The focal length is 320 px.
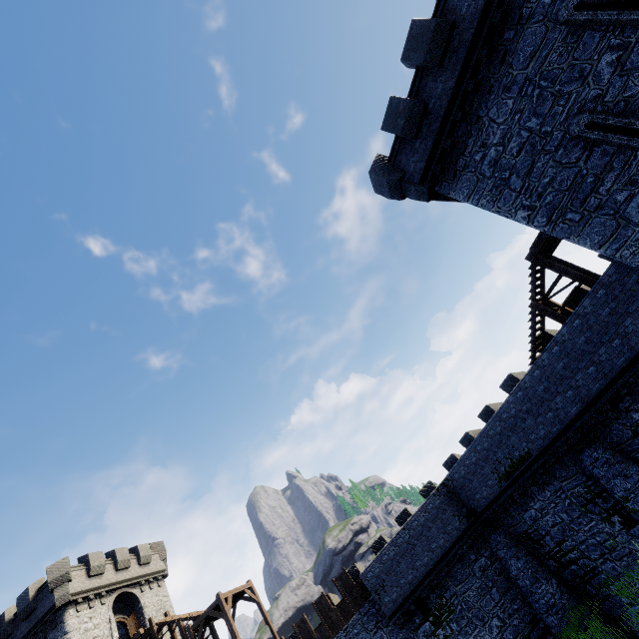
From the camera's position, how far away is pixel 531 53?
10906 mm

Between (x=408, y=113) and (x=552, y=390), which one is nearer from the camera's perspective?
(x=408, y=113)

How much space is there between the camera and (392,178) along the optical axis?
586 inches

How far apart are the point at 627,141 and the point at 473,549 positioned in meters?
21.8

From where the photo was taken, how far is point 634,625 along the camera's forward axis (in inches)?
380

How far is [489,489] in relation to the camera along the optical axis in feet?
61.5

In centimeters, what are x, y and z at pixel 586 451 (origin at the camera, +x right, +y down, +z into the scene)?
(1236, 612, 1478)

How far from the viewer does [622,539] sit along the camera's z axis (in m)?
13.6

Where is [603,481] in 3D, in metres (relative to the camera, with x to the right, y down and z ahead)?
(12.53, 7.16, 14.09)

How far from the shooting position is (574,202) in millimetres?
10844

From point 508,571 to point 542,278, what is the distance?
16541mm

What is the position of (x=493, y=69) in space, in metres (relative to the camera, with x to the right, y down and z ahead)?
(6.45, -9.25, 11.82)

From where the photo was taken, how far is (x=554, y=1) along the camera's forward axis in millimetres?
10219

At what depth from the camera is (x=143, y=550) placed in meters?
32.0

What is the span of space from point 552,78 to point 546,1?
2340 millimetres

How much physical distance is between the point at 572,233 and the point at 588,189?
1.41 metres

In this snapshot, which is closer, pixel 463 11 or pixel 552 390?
pixel 463 11

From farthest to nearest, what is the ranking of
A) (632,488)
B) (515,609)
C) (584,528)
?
1. (515,609)
2. (584,528)
3. (632,488)

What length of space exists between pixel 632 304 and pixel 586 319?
5.08 ft

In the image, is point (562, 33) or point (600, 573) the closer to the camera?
point (562, 33)

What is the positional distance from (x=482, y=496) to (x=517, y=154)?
727 inches

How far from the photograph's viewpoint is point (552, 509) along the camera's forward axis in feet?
55.1

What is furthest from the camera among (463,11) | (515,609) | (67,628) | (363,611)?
(67,628)
